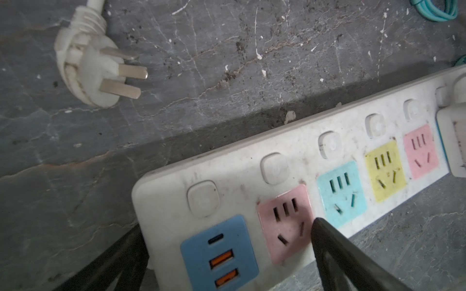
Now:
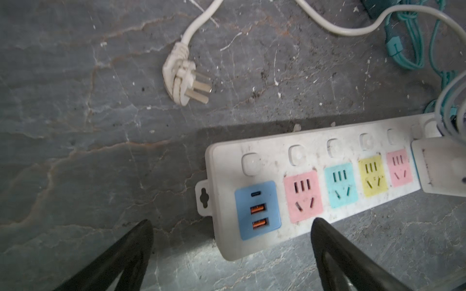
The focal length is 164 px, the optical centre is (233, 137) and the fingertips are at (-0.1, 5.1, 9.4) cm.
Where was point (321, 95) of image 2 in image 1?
[322, 68]
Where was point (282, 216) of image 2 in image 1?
[259, 259]
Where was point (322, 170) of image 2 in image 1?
[314, 181]
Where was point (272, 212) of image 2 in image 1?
[243, 258]
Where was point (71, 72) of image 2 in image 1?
out of view
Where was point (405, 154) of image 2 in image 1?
[429, 130]
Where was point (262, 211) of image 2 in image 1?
[229, 259]
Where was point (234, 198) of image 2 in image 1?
[181, 255]
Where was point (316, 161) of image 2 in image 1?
[304, 170]
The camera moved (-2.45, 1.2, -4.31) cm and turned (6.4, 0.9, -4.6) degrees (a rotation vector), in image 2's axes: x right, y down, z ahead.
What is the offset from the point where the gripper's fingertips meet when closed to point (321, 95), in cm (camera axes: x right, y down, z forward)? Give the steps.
Same point in image 1: (322, 68)
Lens distortion: small
Without the rotation = (322, 68) rotated by (-6.4, -0.9, 4.6) degrees = (320, 96)
Parallax in x = 320 - 321 = -1 px, too small to triangulate
Estimated depth ≈ 19.2 cm
Right of the camera ≈ 10.4 cm
Down from the camera ≈ -4.6 cm
From the fingertips = (right, down, depth) - fingertips = (10.4, -4.6, 19.2) - (-0.1, 5.1, 9.4) = (10.5, -9.7, 9.8) cm
Would closing now pinch that exact spot? no
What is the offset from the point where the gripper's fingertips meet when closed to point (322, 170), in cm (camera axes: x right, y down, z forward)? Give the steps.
Same point in image 1: (314, 181)
Lens distortion: small
Without the rotation = (314, 181) rotated by (-6.4, -0.9, 4.6) degrees = (309, 207)
Parallax in y = 207 - 170 = 37 px
Pixels from centre = 207 - 137 = 70 px
Depth = (focal length × move down - pixels from centre × move ahead) / parallax = (164 × 1.2 - 70 × (-4.31)) / 37 = (196.8 - (-301.7)) / 37 = 498.5 / 37 = 13.5 cm
Right of the camera = (x - centre x) × depth / focal length = (322 - 233) × 13.5 / 164 = 7.3 cm
Down from the camera = (y - centre y) × depth / focal length = (170 - 137) × 13.5 / 164 = 2.7 cm
From the fingertips = (right, down, depth) - fingertips = (7.3, 2.7, 13.5) - (-0.1, 5.1, 9.4) = (7.4, -2.4, 4.1) cm
Would closing now pinch that exact spot? no
